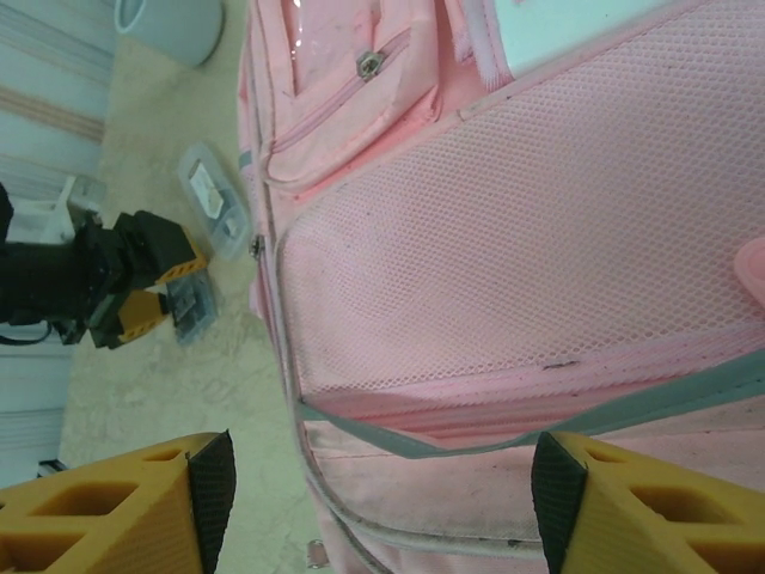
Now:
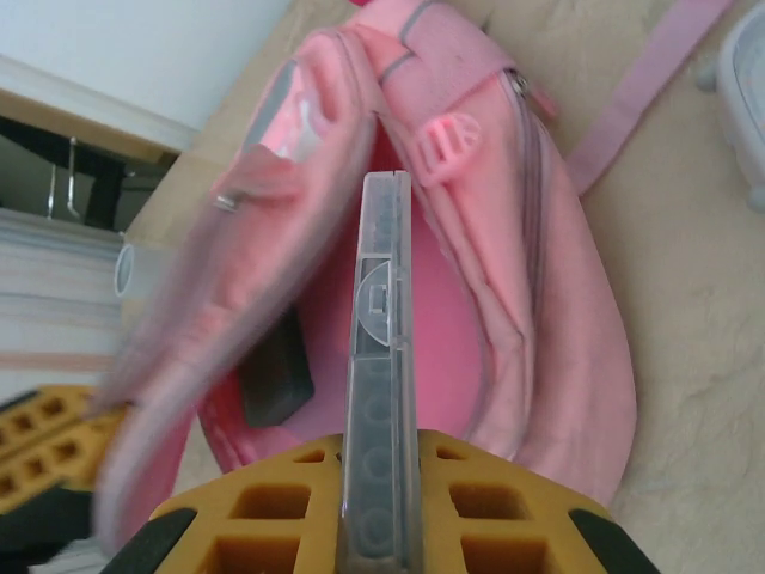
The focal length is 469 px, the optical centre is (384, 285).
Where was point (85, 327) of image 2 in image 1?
[62, 68]
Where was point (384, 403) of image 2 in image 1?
moved
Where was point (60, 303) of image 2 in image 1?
[27, 21]
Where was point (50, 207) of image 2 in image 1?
out of view
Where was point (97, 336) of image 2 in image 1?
[77, 87]
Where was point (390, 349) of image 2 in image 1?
moved
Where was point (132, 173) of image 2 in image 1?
out of view
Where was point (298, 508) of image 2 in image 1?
on the gripper
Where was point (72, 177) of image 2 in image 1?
out of view
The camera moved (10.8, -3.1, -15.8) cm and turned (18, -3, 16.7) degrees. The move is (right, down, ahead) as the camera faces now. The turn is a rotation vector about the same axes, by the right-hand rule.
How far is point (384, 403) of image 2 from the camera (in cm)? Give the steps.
Match in image 1: it moved, so can't triangulate
Depth by eye ≈ 7.1 cm
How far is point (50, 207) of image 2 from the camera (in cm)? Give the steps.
Match in image 1: out of view, so can't triangulate
Depth by eye ≈ 275.6 cm
